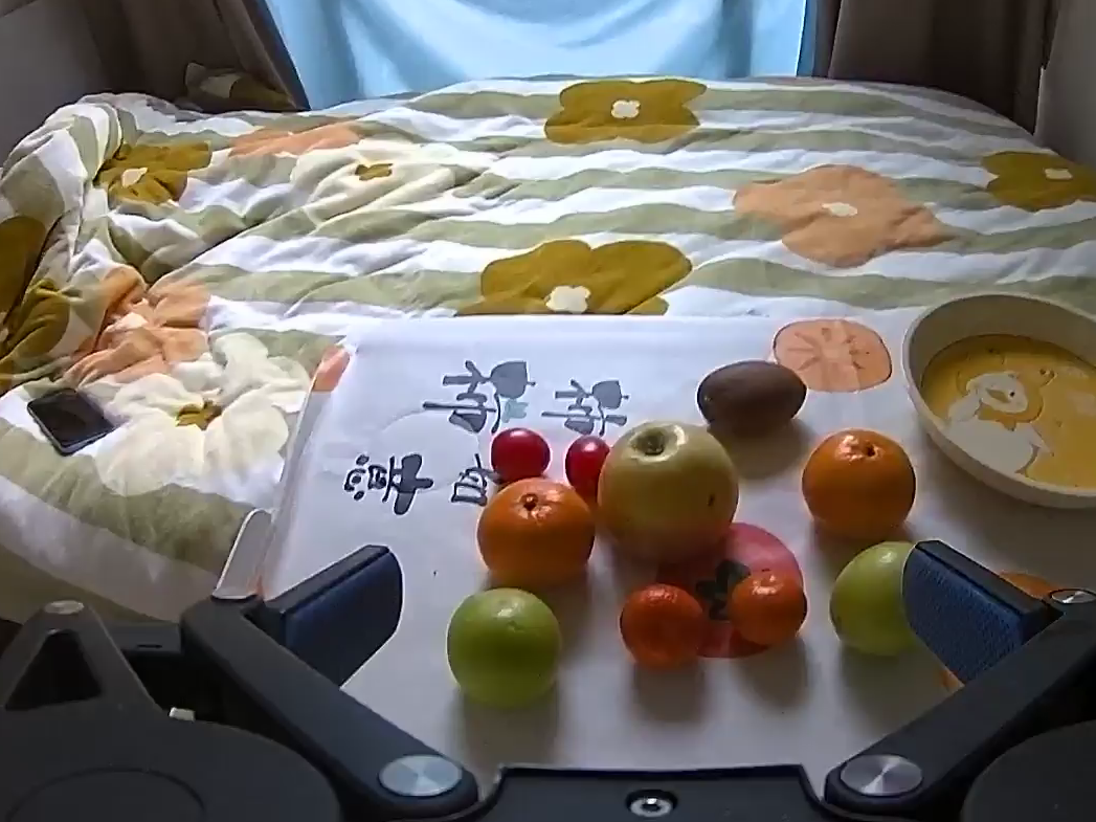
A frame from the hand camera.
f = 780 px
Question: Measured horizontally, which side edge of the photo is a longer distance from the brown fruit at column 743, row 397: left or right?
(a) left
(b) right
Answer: a

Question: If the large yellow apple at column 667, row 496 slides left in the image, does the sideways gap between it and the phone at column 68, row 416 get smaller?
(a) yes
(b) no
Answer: a

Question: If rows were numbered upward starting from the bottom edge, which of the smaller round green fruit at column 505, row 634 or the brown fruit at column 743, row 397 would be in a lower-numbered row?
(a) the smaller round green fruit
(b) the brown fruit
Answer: a

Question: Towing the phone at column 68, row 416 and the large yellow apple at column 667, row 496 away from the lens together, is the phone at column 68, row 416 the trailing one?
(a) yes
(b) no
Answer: b

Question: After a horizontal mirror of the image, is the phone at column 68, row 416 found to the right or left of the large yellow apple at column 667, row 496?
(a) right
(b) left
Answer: a

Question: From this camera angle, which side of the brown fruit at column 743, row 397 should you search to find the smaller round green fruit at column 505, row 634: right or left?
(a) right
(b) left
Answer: b

